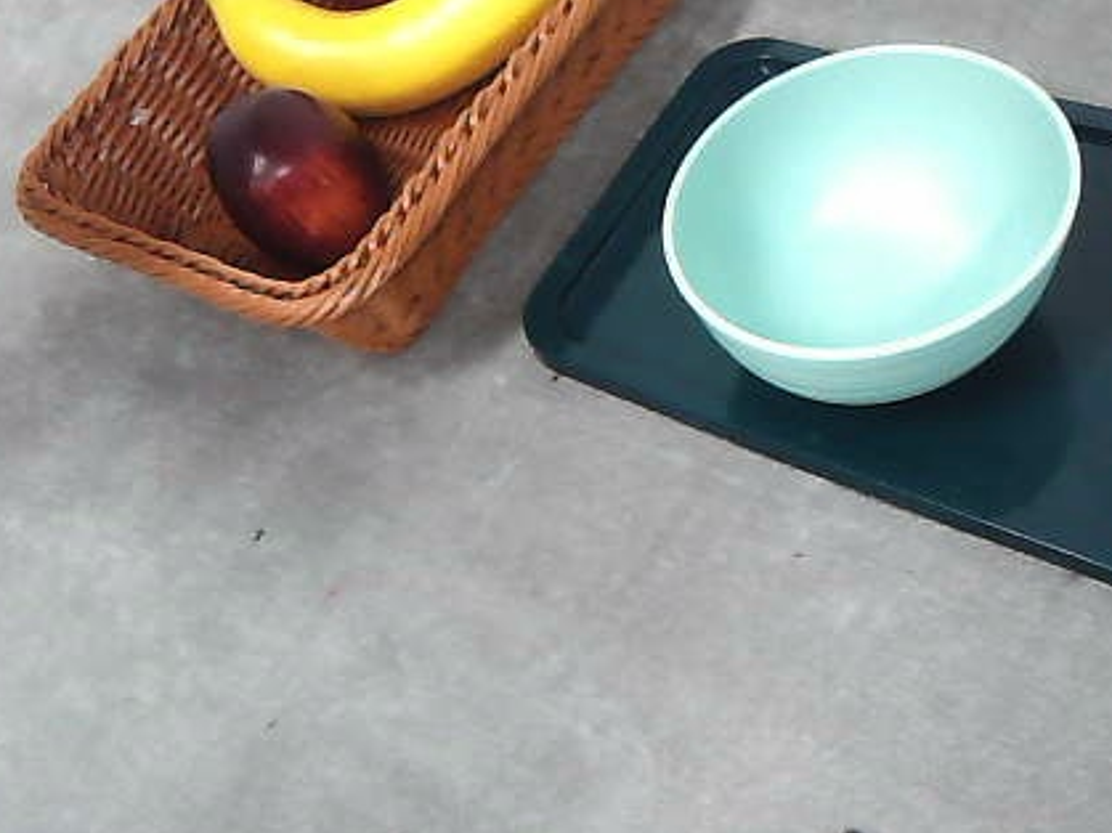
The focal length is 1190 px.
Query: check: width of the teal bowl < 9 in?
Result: yes
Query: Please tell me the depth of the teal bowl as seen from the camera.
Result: about 15.9 in
